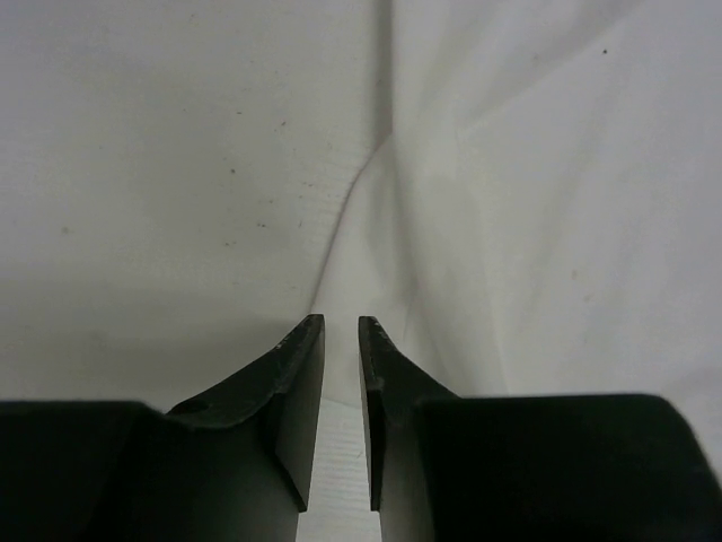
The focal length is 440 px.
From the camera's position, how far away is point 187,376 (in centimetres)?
17.7

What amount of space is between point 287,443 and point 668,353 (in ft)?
0.71

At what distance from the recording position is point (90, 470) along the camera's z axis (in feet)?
0.10

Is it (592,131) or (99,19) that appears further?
(592,131)

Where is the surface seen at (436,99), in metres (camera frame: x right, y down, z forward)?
(0.037, -0.078, 0.193)

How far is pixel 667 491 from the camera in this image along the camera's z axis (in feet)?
0.10

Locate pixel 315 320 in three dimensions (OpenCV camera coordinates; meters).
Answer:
(-0.012, 0.014, 0.139)

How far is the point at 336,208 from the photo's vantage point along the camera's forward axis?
186 millimetres

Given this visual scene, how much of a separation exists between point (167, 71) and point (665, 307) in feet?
0.82

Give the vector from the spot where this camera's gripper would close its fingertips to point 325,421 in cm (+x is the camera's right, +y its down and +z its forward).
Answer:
(-0.7, 4.5, 3.7)

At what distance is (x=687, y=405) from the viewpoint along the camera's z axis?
216 millimetres

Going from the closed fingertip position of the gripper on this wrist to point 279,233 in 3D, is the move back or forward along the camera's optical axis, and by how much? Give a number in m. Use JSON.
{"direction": "forward", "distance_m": 0.033}

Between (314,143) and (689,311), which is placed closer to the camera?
(314,143)

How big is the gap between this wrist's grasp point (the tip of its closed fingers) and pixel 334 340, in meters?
0.04

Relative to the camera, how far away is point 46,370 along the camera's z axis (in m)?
0.17

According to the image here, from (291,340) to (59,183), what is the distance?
122 mm

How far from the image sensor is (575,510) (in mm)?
28

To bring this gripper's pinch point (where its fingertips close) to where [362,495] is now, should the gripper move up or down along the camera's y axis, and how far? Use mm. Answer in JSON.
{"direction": "down", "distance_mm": 78}

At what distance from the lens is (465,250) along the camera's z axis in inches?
7.71

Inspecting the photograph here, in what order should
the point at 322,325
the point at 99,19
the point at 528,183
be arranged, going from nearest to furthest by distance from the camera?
the point at 322,325 → the point at 99,19 → the point at 528,183

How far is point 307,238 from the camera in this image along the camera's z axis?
18.4 centimetres

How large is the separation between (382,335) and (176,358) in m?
0.10

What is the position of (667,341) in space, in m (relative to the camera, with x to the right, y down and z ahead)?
(0.154, 0.031, 0.214)

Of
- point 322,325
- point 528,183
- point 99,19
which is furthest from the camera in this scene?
point 528,183

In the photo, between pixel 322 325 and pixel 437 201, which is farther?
pixel 437 201

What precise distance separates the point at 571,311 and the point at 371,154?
118 millimetres

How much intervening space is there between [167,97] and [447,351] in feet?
0.52
